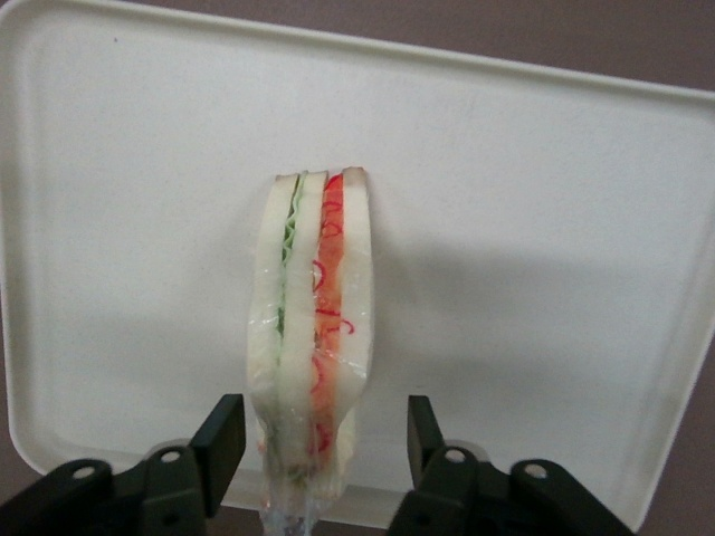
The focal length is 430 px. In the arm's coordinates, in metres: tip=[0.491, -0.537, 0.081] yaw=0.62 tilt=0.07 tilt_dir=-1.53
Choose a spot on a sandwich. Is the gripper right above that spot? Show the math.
Sandwich: pixel (311, 336)
Where the gripper would land: (328, 412)
Offset right in the picture ≈ -0.008 m
Offset up in the picture ≈ 0.025 m
Picture right, in the arm's axes = (cos(yaw), sin(yaw)) = (cos(0.62), sin(0.62)) = (0.814, 0.581)
Picture up, in the arm's axes = (-sin(yaw), cos(yaw)) = (-0.581, 0.814)
Move = offset right · picture right + offset up · picture up = -0.008 · (0.814, 0.581) + 0.025 · (-0.581, 0.814) = (-0.021, 0.016) m
New position = tip + move = (0.491, -0.537) + (-0.021, 0.016) = (0.470, -0.521) m
Distance to move = √((-0.021)² + 0.016²) = 0.026 m
Lined up (within 0.02 m)? 0.026 ≥ 0.02, so no
